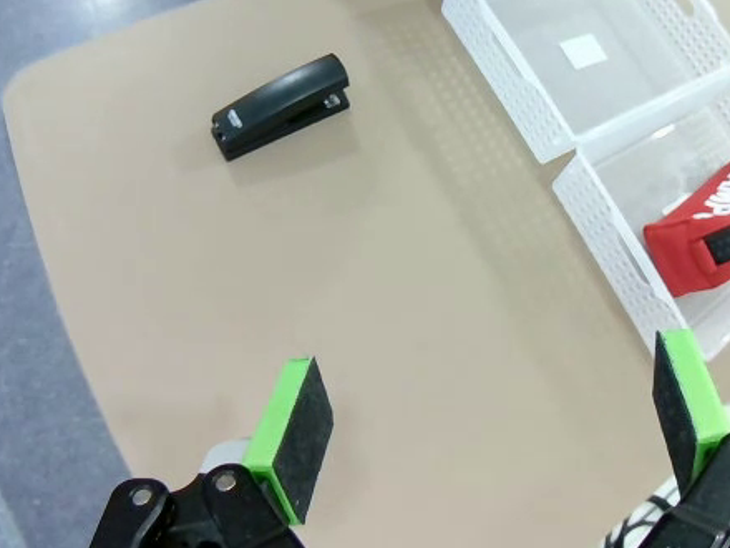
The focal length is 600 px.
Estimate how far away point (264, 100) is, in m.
0.457
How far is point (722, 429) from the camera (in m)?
0.091
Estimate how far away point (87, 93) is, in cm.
46.1
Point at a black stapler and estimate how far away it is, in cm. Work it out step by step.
Location: (307, 95)
Opposite edges: (214, 137), (347, 77)
Size in pixels = sqrt((347 - 214)**2 + (137 - 77)**2) = 146 px
Actual size ~ 11.7 cm
Distance from the camera = focal length * actual size / size in pixels = 600 * 11.7 / 146 = 48.1 cm
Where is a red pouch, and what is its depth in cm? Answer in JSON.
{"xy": [699, 246], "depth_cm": 48.0}
